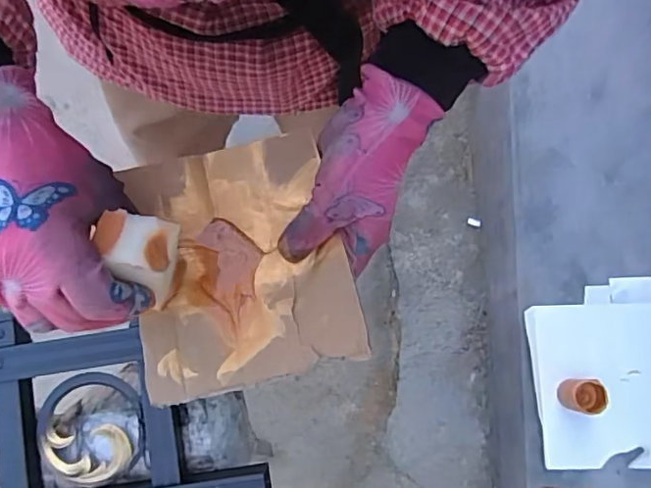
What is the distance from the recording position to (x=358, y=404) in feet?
3.894

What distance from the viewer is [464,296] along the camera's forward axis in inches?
48.00

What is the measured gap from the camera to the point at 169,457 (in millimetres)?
491

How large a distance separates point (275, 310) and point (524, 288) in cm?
75.8

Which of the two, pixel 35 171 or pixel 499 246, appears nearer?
pixel 35 171

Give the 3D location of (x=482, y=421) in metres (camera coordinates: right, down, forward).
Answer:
(0.320, 0.362, 1.157)

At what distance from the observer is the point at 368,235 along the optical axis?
0.346m

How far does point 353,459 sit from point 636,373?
0.553 metres

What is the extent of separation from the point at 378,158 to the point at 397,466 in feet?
3.254

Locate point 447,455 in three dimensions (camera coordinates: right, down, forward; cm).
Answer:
(25.0, 43.3, 116.1)

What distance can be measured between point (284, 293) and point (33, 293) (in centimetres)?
14.4

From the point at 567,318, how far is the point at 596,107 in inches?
15.14

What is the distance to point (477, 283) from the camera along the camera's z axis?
1.214 metres

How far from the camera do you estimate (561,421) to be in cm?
97.5

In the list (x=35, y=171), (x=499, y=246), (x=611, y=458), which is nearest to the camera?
(x=35, y=171)

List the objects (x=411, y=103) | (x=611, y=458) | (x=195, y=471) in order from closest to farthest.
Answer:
(x=411, y=103) → (x=195, y=471) → (x=611, y=458)

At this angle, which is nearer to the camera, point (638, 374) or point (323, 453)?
point (638, 374)

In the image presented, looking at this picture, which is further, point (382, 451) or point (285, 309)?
point (382, 451)

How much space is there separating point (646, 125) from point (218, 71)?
0.898 metres

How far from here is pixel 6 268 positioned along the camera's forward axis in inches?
10.49

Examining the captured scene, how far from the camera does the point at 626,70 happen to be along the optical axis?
1.028 metres

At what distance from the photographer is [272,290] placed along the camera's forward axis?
359mm

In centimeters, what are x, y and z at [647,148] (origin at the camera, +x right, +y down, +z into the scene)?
(58.1, -17.3, 103.3)
